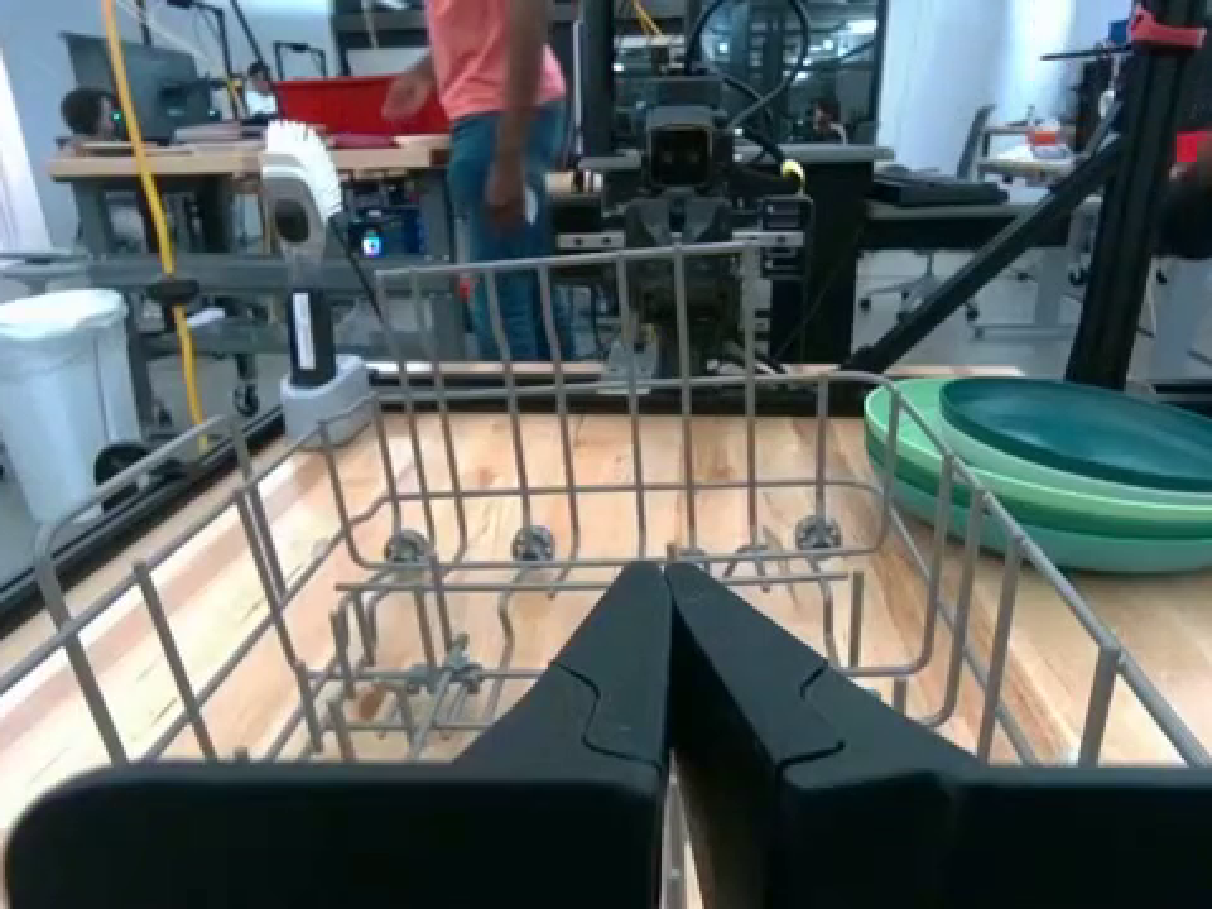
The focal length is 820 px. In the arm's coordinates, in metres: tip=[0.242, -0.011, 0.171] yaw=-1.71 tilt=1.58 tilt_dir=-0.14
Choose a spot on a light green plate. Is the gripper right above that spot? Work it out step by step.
Light green plate: at (1114, 516)
Spot straight below the gripper: below the image
Offset right in the image ≈ 0.261 m
Offset up in the image ≈ 0.306 m
Image right, in the arm's axes = (cos(yaw), sin(yaw)) = (cos(-1.71), sin(-1.71)) = (-0.139, -0.990)
Image up, in the arm's axes = (-sin(yaw), cos(yaw)) = (0.990, -0.139)
Move = offset right × image right + offset up × image up = 0.261 × (-0.139, -0.990) + 0.306 × (0.990, -0.139) = (0.267, -0.301) m
New position = tip + move = (0.242, -0.011) + (0.267, -0.301) = (0.509, -0.312) m
Distance to move = √(0.267² + (-0.301)²) = 0.402 m
Lined up (within 0.02 m)? 0.402 ≥ 0.02, so no
